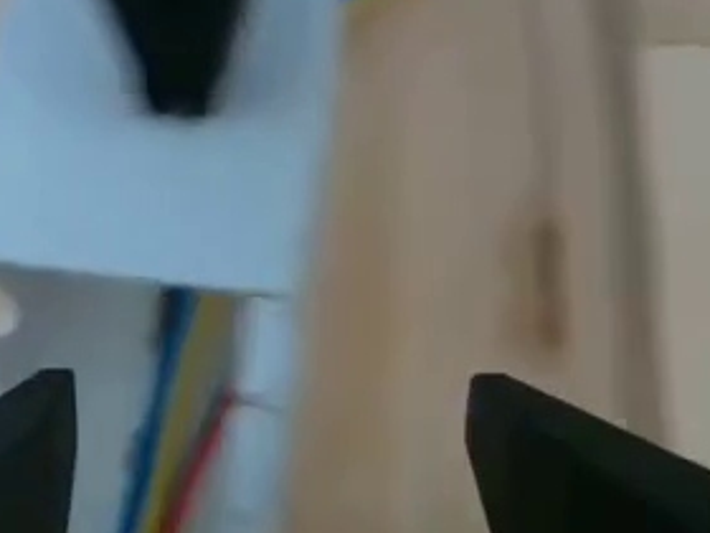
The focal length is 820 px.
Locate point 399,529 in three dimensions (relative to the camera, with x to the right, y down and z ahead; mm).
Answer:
(7, 45, 143)

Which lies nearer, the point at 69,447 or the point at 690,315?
the point at 69,447

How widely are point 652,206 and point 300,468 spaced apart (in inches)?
3.20

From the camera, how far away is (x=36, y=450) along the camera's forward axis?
0.081 m

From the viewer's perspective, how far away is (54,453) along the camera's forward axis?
88 millimetres

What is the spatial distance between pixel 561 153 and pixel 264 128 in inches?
2.83

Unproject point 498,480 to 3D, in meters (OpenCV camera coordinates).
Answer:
(0.017, 0.026, 0.102)

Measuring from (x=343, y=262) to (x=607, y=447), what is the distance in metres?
0.078

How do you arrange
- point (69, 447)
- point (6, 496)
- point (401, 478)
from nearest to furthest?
point (6, 496) → point (69, 447) → point (401, 478)

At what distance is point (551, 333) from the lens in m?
0.155

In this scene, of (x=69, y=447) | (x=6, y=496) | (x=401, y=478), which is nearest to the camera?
(x=6, y=496)

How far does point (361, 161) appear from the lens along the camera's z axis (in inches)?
6.52

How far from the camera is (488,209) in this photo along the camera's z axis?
0.163 meters

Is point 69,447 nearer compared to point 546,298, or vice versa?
point 69,447

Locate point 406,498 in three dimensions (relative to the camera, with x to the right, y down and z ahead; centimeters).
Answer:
(0.8, 4.0, 14.5)

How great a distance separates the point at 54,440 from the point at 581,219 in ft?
0.360

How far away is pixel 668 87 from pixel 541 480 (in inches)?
4.20

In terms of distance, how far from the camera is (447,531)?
0.144 metres

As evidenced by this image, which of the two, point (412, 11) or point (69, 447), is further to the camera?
point (412, 11)

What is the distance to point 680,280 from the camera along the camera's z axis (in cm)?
16.0

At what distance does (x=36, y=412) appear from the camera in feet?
0.279

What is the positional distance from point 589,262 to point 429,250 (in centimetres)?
2.9

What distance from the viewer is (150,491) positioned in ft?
0.455
